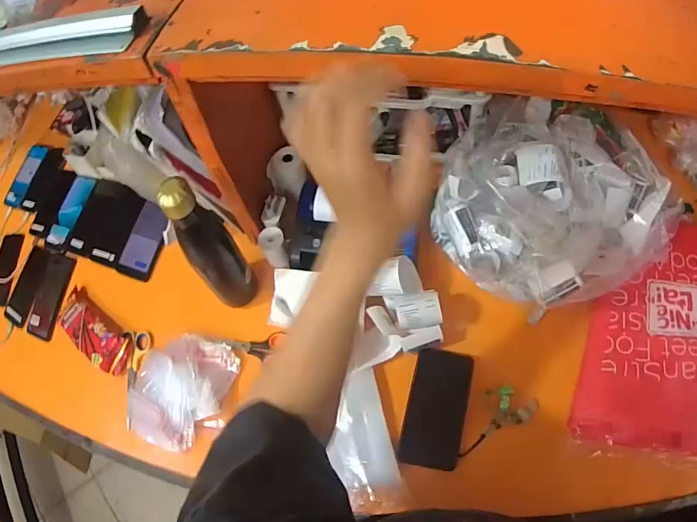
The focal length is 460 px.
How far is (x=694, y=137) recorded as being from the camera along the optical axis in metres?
0.620

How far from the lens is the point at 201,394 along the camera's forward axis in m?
0.602

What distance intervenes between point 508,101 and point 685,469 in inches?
22.54

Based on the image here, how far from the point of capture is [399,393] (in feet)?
1.948

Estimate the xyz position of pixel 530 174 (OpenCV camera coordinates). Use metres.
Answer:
(0.221, -0.106, 0.525)

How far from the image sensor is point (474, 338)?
2.039ft

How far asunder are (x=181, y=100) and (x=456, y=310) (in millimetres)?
460

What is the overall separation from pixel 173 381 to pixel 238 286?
0.173m

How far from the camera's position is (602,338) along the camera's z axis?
54.7 centimetres

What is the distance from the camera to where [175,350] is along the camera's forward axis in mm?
642

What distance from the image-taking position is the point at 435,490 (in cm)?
51.6

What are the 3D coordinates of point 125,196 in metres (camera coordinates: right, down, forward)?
(-0.407, -0.095, 0.751)

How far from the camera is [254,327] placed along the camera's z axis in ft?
2.194

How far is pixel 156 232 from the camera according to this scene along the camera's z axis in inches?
29.38

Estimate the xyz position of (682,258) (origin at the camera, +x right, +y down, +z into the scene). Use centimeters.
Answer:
(49.1, 1.1, 55.7)
